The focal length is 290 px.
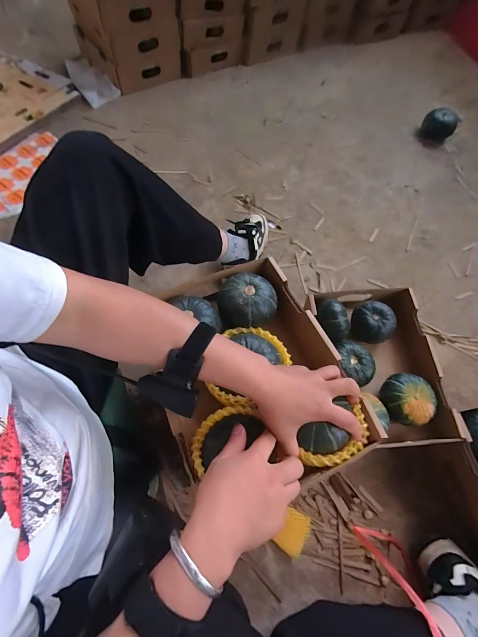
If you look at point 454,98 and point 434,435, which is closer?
point 434,435

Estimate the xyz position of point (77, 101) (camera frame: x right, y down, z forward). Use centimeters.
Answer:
(-54.4, -73.3, 99.3)

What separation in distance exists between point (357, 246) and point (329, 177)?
255 millimetres

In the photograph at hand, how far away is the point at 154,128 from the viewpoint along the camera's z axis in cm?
99.8

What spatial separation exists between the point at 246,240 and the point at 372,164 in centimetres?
61.3

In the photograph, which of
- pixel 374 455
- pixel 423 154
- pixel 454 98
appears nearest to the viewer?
pixel 374 455

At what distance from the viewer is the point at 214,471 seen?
0.293m

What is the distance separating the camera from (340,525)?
554 millimetres

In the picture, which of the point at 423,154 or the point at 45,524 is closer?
the point at 45,524

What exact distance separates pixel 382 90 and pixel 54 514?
1.540 meters

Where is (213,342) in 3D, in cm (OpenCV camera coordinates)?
(-2.7, 2.6, 31.4)

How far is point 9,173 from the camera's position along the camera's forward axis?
84.6cm

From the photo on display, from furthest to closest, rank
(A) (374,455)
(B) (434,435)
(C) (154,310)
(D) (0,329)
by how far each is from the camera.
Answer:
(A) (374,455)
(B) (434,435)
(C) (154,310)
(D) (0,329)

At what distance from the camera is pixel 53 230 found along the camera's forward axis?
1.328 feet

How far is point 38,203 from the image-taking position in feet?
1.257

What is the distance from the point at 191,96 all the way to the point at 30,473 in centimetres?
114.4

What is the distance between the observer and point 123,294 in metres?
0.297

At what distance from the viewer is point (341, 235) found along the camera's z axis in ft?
2.800

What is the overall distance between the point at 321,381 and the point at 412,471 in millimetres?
383

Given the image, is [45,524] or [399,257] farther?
[399,257]

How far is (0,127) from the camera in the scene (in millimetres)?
884

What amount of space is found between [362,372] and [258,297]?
274mm

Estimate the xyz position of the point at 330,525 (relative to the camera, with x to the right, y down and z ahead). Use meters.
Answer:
(0.173, 0.390, 0.553)
